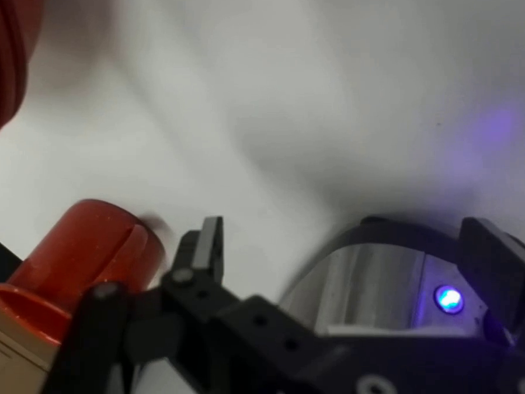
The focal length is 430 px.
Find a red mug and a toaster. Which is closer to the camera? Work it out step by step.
Red mug: at (89, 253), depth ~ 27.5 cm
Toaster: at (362, 289), depth ~ 17.8 cm
Depths: 17.8 < 27.5
Closer: toaster
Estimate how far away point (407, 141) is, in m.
0.18
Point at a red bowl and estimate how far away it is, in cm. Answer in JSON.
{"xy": [4, 49], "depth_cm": 14.0}
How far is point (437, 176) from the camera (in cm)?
18.4
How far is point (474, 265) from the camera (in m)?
0.15
